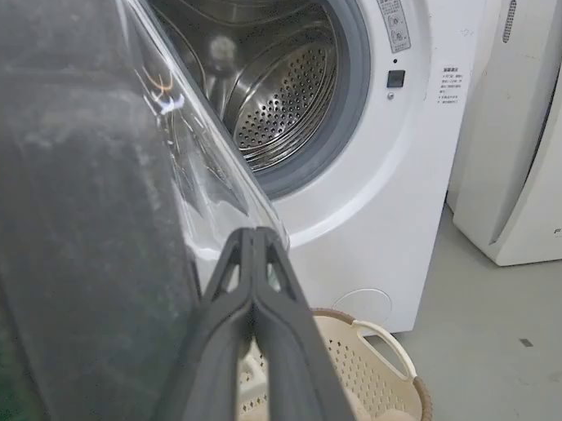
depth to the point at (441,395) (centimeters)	66.4
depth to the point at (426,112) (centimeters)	54.2
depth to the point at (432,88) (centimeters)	52.8
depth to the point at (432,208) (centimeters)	62.0
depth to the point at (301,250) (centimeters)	61.2
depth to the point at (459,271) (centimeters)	96.2
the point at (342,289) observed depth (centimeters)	66.7
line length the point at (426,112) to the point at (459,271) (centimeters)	55.1
